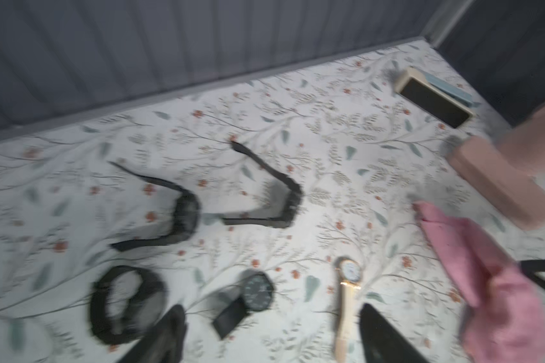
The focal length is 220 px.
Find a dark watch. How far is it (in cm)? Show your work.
Pixel: (254, 300)
Opposite edges: (212, 323), (272, 283)
Apparent span = sqrt((272 - 212)**2 + (323 - 283)**2) = 72 px
Actual span ~ 8.0 cm
Depth = focal length * actual span / apparent span = 220 * 8.0 / 72 = 24.4 cm
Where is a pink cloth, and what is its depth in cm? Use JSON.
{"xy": [506, 334], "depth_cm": 25.9}
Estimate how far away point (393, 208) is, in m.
0.35
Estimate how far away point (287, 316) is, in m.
0.27
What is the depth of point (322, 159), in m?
0.37
